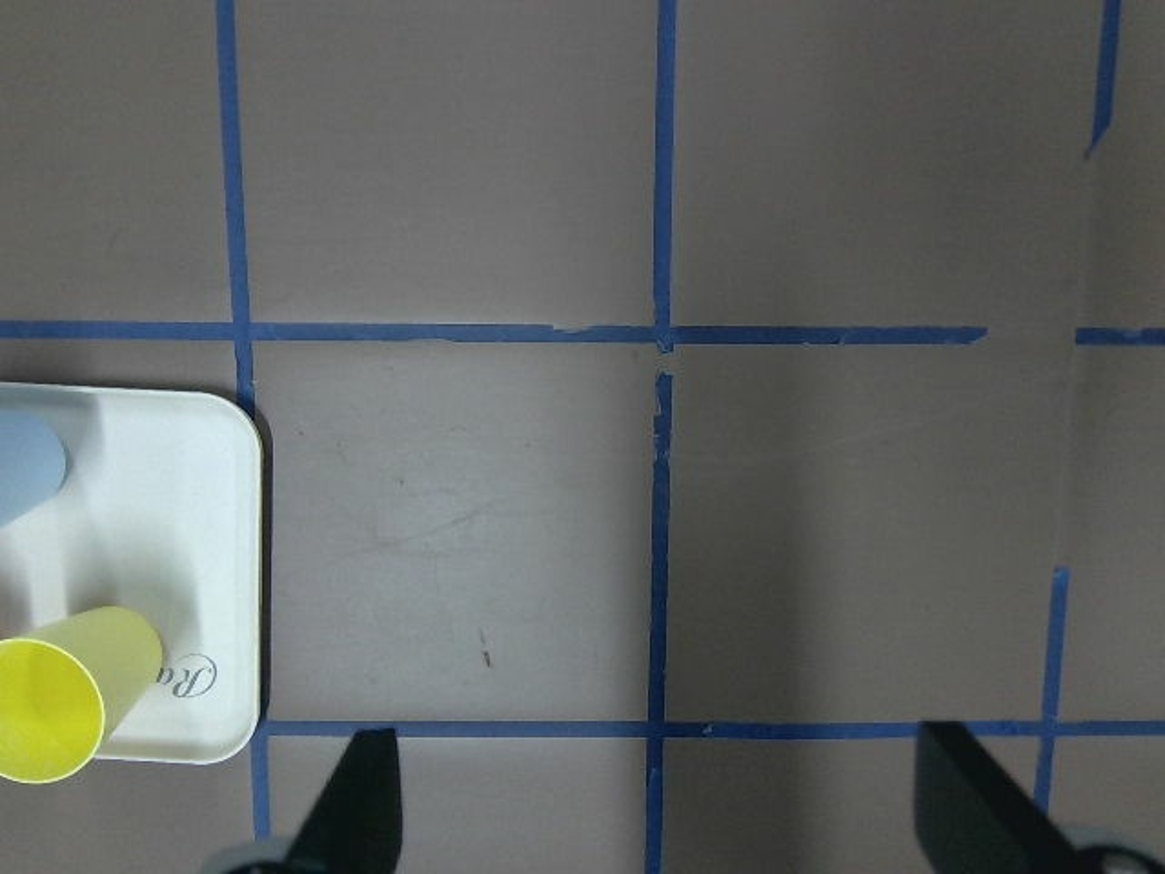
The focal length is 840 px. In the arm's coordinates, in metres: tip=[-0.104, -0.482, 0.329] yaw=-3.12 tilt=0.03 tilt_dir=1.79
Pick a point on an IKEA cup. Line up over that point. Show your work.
IKEA cup: at (62, 705)
Spot straight below the gripper: (606, 464)
Error right in the picture ≈ -0.306 m
Error up in the picture ≈ -0.128 m
Picture right, in the arm's axes = (cos(yaw), sin(yaw)) = (cos(-3.12), sin(-3.12)) = (-1.000, -0.022)
Picture up, in the arm's axes = (-sin(yaw), cos(yaw)) = (0.022, -1.000)
Move = error right · picture right + error up · picture up = -0.306 · (-1.000, -0.022) + (-0.128) · (0.022, -1.000) = (0.303, 0.135) m
Target = tip + move = (-0.104, -0.482) + (0.303, 0.135) = (0.199, -0.347) m
Length of the move = √(0.303² + 0.135²) = 0.332 m
Already lined up (within 0.02 m)? 0.332 ≥ 0.02, so no
